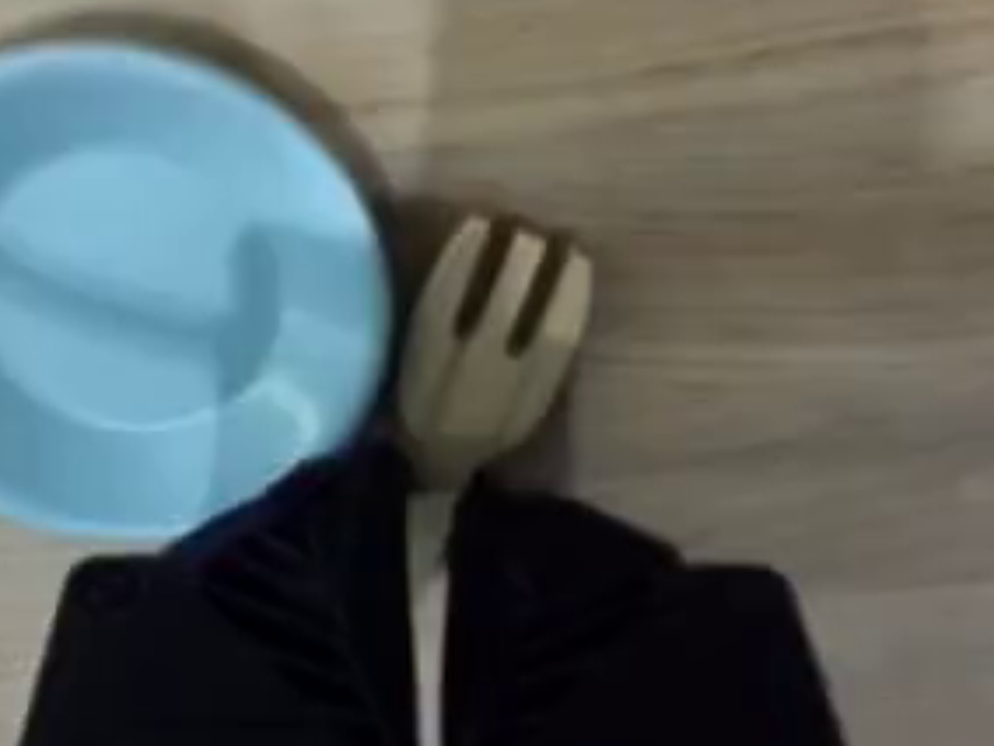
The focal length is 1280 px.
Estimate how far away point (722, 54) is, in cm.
17.7
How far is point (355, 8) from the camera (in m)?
0.17
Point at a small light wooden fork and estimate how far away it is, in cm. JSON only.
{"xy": [477, 365], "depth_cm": 20.1}
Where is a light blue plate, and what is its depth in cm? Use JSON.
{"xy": [110, 281], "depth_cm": 19.1}
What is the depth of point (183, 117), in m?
0.18
